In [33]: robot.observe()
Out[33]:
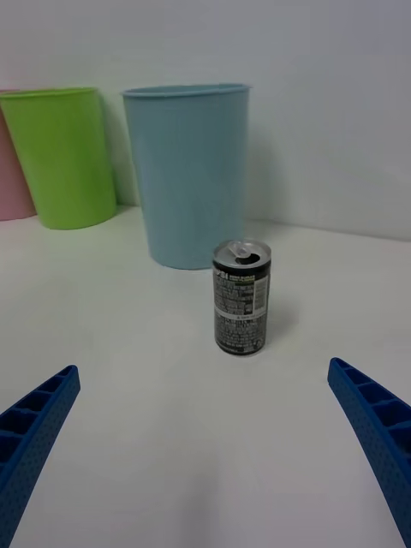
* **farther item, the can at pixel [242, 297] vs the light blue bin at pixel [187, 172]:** The light blue bin.
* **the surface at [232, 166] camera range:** 42 centimeters.
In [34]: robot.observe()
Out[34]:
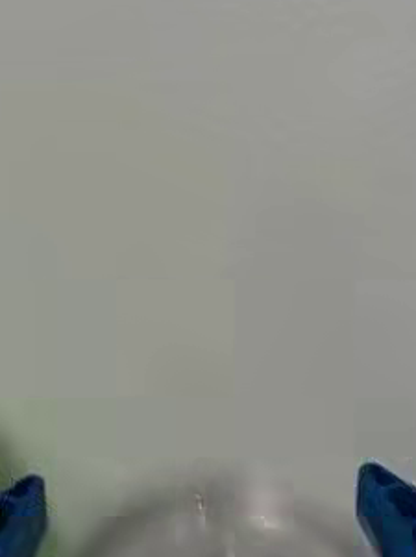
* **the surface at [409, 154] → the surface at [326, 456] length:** 12 centimeters.
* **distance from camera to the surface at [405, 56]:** 20 centimeters.
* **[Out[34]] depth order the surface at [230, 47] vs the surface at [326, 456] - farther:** The surface at [326, 456].
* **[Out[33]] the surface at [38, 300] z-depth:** 43 centimeters.
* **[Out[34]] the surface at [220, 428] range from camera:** 29 centimeters.
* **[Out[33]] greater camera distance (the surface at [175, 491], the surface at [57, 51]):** The surface at [57, 51].
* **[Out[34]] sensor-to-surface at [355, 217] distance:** 23 centimeters.
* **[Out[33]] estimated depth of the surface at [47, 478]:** 24 centimeters.
